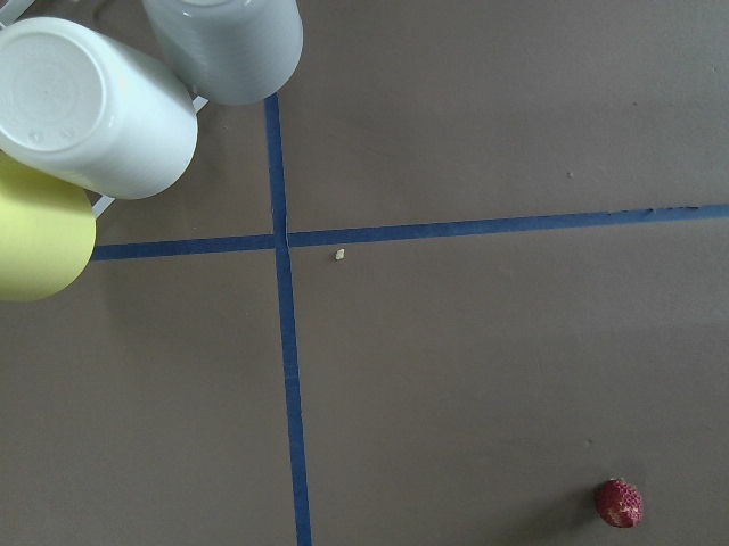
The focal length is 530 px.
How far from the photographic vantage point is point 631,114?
1.237 feet

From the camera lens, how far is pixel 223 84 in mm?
261

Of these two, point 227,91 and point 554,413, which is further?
point 554,413

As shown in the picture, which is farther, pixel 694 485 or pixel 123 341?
pixel 694 485

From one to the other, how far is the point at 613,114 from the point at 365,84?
0.583 feet

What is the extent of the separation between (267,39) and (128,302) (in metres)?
0.200

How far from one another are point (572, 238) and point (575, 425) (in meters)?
0.133

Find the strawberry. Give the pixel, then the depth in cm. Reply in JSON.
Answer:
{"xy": [619, 503], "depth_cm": 34.9}

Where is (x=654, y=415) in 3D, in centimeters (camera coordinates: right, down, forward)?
(20.7, 10.0, 37.9)

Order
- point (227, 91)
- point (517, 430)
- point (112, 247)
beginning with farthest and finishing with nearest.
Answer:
1. point (517, 430)
2. point (112, 247)
3. point (227, 91)

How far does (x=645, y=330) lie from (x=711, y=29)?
0.225 metres

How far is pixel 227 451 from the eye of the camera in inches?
13.97

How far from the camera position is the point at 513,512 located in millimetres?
371

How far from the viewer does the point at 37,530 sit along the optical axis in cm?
34.5

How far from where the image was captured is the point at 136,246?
34.9 cm

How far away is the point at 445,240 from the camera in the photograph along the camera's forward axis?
36.6 centimetres

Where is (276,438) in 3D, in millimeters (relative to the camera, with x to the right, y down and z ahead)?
(-60, 110, 357)

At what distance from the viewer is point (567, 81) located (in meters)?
0.373
